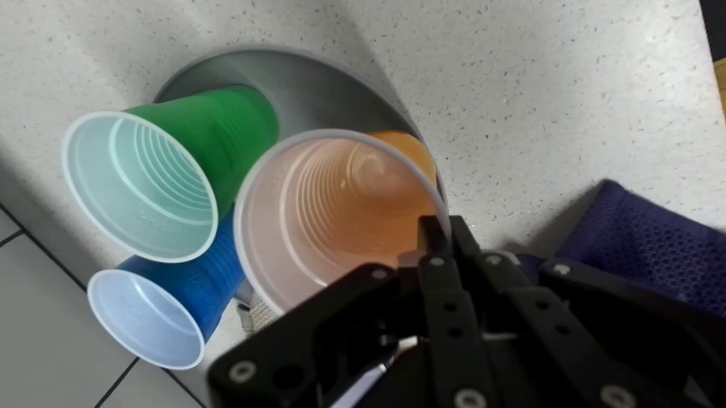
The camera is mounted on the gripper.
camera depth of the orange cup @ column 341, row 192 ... 9 inches
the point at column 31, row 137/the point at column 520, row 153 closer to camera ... the point at column 520, row 153
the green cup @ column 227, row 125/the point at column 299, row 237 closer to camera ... the point at column 299, row 237
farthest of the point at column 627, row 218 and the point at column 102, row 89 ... the point at column 102, row 89
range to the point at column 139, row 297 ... 13 inches
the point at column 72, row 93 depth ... 14 inches
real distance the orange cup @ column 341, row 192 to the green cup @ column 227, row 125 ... 3 inches
